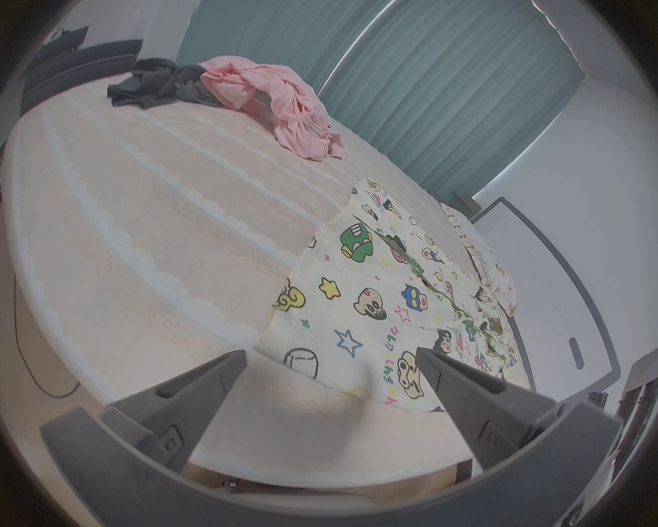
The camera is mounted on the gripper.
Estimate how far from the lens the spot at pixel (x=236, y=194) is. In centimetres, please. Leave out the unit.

17.0

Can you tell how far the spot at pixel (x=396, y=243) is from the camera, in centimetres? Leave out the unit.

27.8

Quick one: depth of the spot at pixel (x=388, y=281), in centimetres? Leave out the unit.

22.5

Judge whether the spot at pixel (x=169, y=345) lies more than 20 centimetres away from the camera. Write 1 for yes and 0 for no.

0

